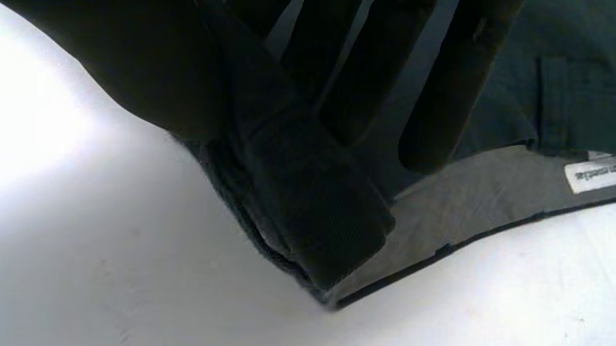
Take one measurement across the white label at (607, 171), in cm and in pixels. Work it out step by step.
True size ≈ 1.7 cm
Edge pixels: (605, 159), (610, 185)
Size in pixels = √((610 − 605)² + (185 − 159)²) = 26 px
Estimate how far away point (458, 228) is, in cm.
21.8
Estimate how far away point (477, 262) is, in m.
0.215
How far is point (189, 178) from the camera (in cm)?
18.0
